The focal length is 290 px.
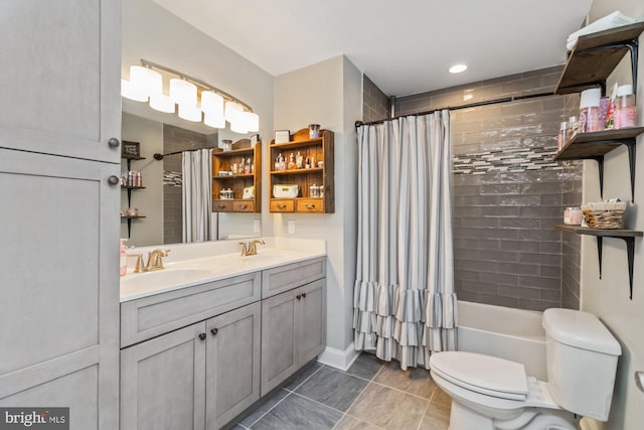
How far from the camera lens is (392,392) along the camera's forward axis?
2.08 metres

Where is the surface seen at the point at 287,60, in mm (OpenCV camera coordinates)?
(-301, -1335, 2490)

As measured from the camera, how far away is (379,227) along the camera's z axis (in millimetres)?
2475

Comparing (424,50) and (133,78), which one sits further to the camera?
(424,50)

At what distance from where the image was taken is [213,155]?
2.29 m

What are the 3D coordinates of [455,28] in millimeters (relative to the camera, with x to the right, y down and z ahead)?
(953, -1330, 2053)

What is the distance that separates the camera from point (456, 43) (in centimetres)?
224

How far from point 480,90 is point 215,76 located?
8.25 ft

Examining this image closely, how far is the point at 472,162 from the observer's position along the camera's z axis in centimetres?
294

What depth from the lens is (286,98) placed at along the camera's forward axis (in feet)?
8.84

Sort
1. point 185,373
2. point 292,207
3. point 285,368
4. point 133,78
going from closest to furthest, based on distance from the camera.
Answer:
point 185,373 < point 133,78 < point 285,368 < point 292,207

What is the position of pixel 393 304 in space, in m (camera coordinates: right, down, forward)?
(0.59, 0.74, 2.38)

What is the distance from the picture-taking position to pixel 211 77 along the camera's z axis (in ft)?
7.14

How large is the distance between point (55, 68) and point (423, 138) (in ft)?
7.07

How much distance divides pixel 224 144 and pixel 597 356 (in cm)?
257

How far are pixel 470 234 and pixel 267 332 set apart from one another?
7.40 feet

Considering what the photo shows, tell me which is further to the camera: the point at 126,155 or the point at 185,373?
the point at 126,155

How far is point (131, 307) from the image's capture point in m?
1.19

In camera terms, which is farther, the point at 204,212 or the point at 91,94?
the point at 204,212

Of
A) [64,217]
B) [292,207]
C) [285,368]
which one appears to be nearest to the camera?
[64,217]

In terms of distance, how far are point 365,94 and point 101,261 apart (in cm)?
252

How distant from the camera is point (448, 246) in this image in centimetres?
220

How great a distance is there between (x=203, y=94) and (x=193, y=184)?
668mm
